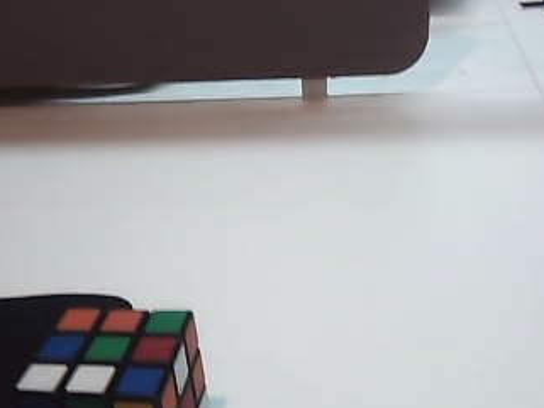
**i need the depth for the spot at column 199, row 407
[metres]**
0.327 m

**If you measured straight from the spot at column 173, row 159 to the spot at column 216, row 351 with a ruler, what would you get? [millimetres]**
263 mm

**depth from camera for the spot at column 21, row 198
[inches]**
22.7 in

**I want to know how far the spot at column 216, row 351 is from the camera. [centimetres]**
38.9 cm

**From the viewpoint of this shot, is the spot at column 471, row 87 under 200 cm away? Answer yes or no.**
yes

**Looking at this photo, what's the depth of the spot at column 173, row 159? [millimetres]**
622 mm

